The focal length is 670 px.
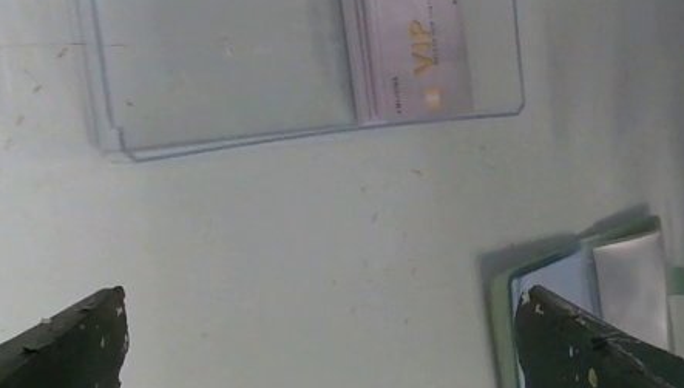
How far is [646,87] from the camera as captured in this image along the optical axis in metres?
0.471

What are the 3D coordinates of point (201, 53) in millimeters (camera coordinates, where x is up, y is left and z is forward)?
(67, 67, 318)

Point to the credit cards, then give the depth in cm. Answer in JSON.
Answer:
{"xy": [408, 34], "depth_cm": 33.9}

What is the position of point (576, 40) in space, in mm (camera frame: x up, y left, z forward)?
(99, -152, 438)

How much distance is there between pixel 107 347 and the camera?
133 mm

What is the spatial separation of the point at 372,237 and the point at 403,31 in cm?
11.0

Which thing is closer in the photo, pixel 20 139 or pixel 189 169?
pixel 20 139

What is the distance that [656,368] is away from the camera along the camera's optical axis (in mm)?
96

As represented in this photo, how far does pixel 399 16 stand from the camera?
33.6cm

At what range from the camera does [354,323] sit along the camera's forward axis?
1.183ft

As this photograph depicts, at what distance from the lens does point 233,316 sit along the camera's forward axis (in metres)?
0.327

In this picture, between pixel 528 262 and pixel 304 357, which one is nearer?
pixel 304 357

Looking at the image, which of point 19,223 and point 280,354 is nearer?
point 19,223

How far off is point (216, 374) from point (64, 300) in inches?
3.23

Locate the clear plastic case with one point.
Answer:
(207, 34)

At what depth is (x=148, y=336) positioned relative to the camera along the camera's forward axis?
307 mm

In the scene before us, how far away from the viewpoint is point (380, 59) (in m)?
0.332

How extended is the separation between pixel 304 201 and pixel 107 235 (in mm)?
100

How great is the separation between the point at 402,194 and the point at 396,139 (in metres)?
0.030
